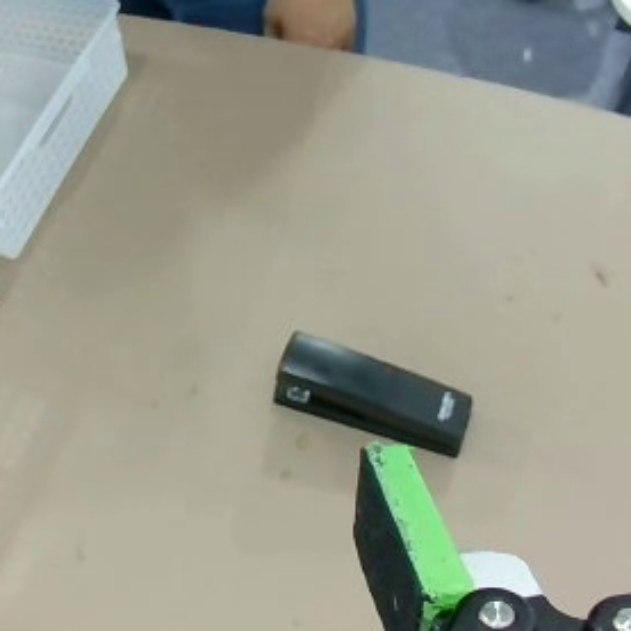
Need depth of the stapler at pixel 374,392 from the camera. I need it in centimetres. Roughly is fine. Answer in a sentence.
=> Measured from the camera, the stapler at pixel 374,392 is 45 centimetres away.
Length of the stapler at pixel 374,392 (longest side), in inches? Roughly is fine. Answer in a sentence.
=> Tip to tip, the stapler at pixel 374,392 measures about 4 inches.
